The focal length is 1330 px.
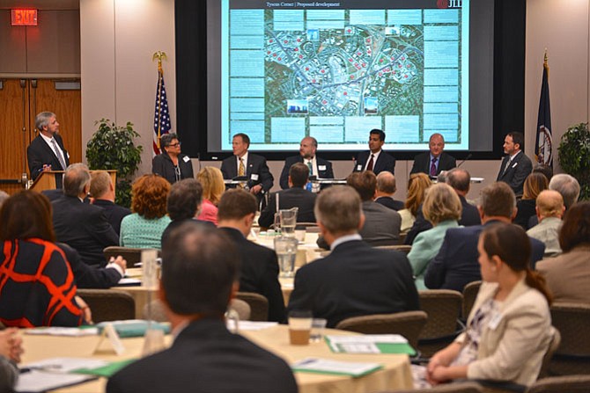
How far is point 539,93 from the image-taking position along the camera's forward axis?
2012cm

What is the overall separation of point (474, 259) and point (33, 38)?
1503 centimetres

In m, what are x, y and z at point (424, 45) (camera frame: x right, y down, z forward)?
(1.90, -2.22, 19.47)

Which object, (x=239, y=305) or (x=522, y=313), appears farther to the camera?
(x=239, y=305)

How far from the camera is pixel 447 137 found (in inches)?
773

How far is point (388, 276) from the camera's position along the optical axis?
5.77 meters

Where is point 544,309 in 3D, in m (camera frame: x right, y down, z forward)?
(0.90, 0.41, 4.79)

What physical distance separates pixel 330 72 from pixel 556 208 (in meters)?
11.2

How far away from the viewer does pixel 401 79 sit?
19.6 m

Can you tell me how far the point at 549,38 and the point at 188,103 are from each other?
5.52m

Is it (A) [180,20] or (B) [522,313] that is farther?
(A) [180,20]

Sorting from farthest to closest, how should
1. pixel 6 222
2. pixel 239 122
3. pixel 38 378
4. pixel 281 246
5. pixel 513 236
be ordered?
1. pixel 239 122
2. pixel 281 246
3. pixel 6 222
4. pixel 513 236
5. pixel 38 378

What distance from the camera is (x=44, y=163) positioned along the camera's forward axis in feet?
53.5

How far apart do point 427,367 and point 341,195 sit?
96 cm

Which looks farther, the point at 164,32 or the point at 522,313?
the point at 164,32

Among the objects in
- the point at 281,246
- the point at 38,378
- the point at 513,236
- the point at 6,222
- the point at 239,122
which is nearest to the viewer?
the point at 38,378

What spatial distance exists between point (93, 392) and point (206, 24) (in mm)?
15885

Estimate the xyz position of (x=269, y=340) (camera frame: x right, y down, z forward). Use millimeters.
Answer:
(-100, 553, 5095)

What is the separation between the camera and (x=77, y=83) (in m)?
21.3

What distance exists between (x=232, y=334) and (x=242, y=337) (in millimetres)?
33

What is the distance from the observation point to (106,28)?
65.5 feet

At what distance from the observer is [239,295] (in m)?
6.23

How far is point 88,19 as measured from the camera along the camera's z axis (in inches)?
784
